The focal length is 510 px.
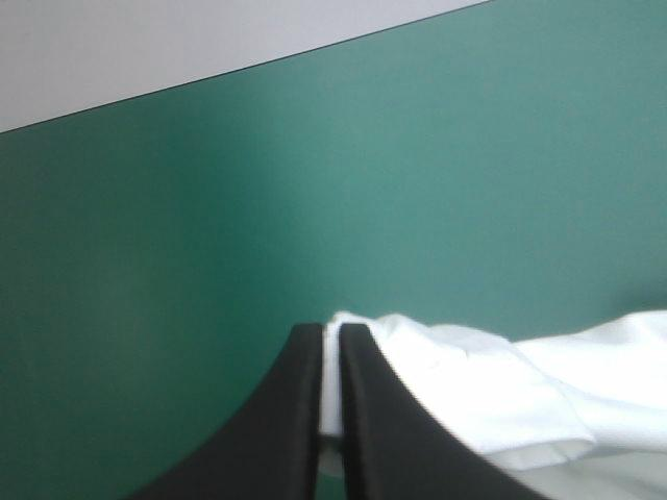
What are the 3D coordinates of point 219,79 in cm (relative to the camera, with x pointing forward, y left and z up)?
(48.0, 10.2, 13.4)

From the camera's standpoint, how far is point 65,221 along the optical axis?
419 millimetres

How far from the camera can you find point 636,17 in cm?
45.3

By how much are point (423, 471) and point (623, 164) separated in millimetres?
387

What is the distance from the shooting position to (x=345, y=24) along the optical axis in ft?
1.61

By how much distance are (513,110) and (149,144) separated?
12.13 inches

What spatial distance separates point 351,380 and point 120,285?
0.33 metres

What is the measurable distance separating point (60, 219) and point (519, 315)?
35.7cm

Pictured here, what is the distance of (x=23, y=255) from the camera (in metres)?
0.41

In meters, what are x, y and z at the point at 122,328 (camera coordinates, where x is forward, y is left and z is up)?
(0.365, 0.145, -0.073)

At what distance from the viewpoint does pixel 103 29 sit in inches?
20.53

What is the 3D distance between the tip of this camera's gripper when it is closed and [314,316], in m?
0.24

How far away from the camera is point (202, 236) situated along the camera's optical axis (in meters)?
0.40

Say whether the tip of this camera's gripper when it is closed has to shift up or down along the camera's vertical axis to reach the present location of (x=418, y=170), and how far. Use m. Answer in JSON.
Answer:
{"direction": "up", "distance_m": 0.074}

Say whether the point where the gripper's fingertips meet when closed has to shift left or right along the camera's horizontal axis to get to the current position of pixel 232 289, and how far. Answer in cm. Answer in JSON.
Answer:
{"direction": "left", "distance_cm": 7.1}

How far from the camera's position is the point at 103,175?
1.441ft

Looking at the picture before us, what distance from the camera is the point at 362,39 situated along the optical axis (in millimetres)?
483

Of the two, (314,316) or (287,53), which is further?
(287,53)

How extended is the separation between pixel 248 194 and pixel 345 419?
0.33m

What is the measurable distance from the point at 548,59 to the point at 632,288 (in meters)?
0.21

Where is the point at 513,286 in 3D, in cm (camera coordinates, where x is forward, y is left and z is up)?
(34.6, -12.3, -4.2)

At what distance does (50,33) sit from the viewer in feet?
1.73

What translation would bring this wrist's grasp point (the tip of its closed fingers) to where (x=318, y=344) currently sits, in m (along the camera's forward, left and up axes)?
(-0.016, 0.004, 0.007)
